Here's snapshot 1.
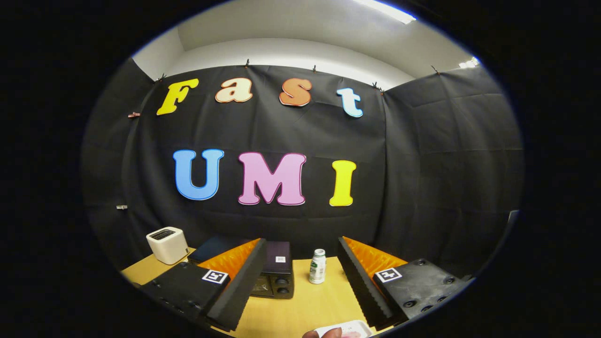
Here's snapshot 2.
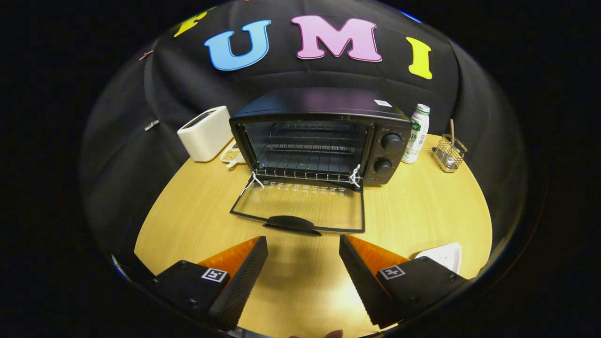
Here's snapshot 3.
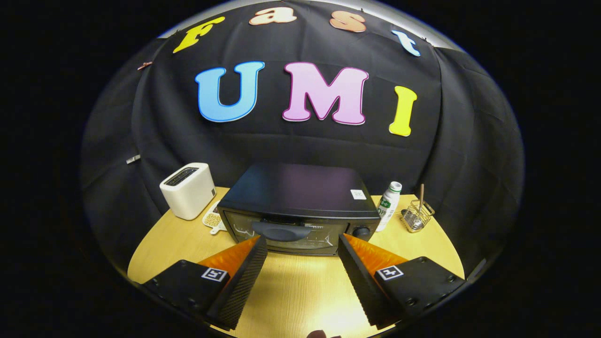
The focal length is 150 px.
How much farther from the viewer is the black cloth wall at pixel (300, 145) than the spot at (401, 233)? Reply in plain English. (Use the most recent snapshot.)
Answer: Roughly 31.7 centimeters.
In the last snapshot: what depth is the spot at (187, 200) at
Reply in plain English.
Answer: Approximately 40.3 centimeters.
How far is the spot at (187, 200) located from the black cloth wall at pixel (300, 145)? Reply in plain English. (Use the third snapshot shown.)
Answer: Looks like 56.4 centimeters.
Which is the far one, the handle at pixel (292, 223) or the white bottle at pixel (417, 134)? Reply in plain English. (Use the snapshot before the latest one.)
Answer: The white bottle is deeper.
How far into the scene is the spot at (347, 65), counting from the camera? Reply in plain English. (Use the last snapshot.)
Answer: I'd estimate 52.2 centimeters.
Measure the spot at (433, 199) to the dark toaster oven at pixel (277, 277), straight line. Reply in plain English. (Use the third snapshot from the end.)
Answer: I get 87.7 centimeters.
